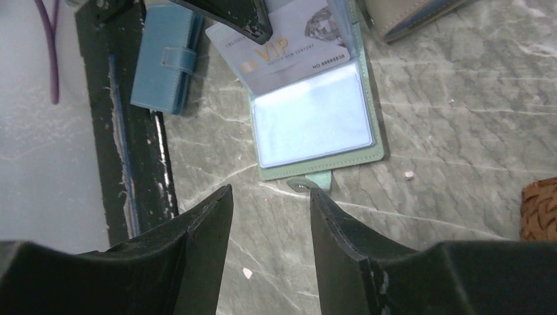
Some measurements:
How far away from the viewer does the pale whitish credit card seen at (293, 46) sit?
About 21.3 cm from the camera.
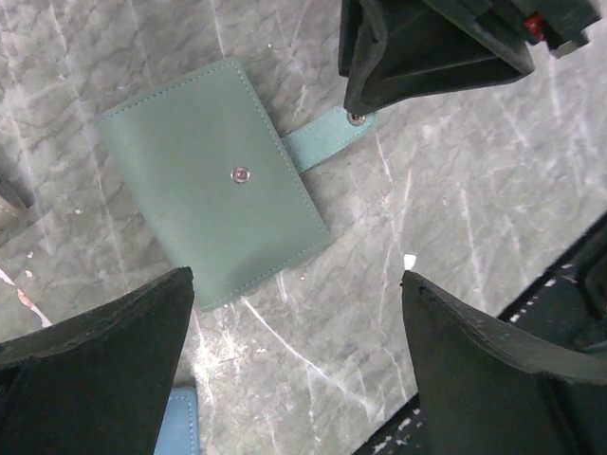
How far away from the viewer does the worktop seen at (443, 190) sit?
About 25.7 cm from the camera.
